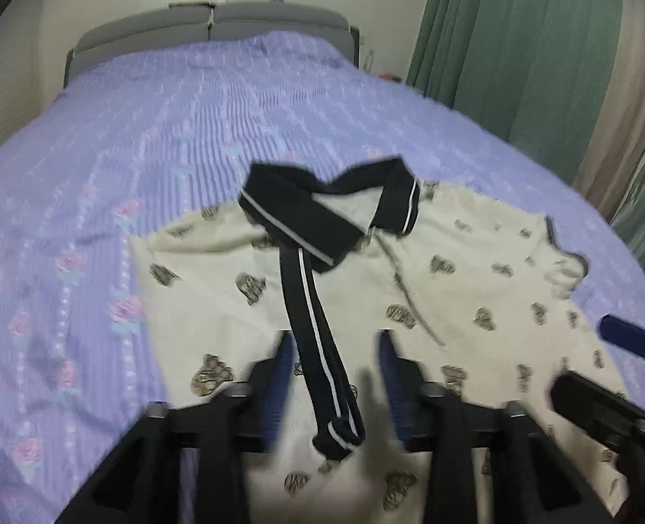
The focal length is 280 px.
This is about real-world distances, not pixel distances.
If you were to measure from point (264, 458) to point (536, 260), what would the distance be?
0.963ft

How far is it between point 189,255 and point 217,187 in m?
0.08

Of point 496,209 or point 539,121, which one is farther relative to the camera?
point 539,121

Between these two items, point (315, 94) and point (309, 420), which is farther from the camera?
point (315, 94)

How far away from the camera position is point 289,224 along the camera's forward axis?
0.18m

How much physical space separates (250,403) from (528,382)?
0.18 meters

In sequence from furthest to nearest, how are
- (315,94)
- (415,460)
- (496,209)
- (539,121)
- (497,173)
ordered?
(539,121) → (315,94) → (497,173) → (496,209) → (415,460)

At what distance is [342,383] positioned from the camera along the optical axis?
0.12 m

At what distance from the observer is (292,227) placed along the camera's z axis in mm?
183

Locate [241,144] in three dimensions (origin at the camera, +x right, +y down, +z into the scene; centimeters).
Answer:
(-8.7, -12.5, 27.2)

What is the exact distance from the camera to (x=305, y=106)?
41.0 centimetres

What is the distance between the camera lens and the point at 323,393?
120 millimetres

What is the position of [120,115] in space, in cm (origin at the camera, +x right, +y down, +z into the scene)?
(-35.6, -25.6, 34.4)

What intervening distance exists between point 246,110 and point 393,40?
2039 millimetres

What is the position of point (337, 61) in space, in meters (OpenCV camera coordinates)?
(0.055, -0.911, 1.035)

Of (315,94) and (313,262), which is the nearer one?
(313,262)

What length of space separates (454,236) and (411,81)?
2.19m

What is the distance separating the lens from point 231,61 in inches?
31.99

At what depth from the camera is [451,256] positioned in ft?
0.70

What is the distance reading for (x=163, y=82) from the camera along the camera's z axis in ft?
1.80

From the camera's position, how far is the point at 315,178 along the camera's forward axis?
23.4cm

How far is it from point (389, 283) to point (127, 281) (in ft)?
0.56

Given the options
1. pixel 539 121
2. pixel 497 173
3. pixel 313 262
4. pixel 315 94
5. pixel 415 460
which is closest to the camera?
pixel 415 460
